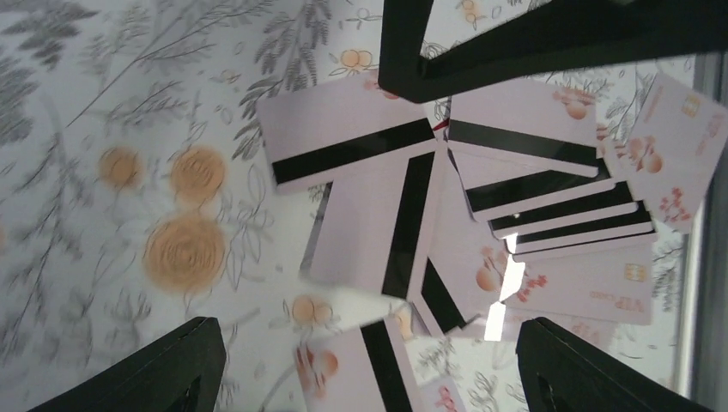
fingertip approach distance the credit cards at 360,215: 9.6 centimeters
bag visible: no
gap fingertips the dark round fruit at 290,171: not in the image
